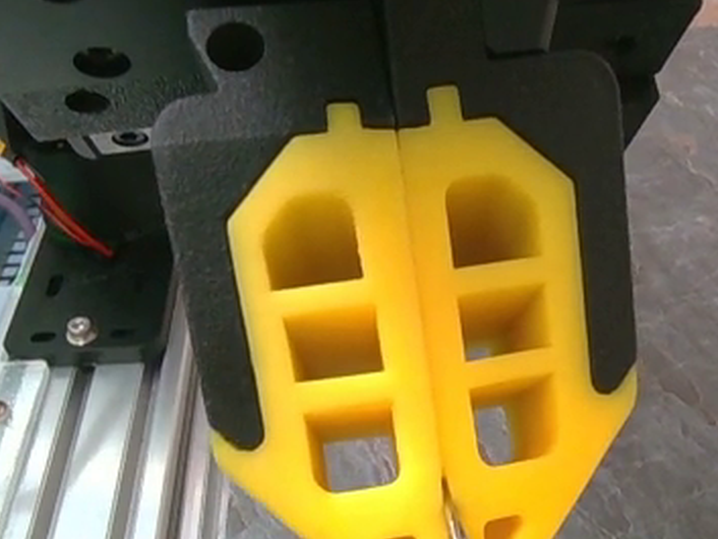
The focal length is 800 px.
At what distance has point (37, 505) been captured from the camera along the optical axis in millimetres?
324

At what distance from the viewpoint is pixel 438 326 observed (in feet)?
0.299

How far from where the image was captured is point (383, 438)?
104 millimetres

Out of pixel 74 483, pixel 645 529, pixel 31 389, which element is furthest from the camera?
pixel 31 389

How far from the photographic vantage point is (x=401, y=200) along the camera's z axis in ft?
0.294

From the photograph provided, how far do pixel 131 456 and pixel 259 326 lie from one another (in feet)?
0.899

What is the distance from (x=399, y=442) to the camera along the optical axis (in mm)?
91

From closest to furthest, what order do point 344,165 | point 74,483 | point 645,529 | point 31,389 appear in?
point 344,165 < point 645,529 < point 74,483 < point 31,389

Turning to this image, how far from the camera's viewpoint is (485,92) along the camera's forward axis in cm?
9.0

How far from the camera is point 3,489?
0.330 m

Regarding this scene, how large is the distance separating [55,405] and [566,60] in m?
0.325

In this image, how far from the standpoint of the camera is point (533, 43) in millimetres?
90

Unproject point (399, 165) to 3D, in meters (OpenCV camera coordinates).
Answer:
(0.005, -0.011, 0.090)

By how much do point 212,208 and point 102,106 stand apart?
0.135 feet

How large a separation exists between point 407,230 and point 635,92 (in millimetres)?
67

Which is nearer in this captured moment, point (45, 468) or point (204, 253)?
point (204, 253)

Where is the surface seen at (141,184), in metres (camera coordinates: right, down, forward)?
(-0.104, -0.040, 0.409)

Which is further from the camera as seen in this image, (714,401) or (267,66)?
(714,401)

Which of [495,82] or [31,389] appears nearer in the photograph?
[495,82]

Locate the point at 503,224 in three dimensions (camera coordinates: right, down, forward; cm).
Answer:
(1.8, -0.5, 9.7)

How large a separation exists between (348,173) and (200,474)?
269 mm

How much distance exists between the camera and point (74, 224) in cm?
41.1

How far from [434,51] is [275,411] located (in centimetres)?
4.4
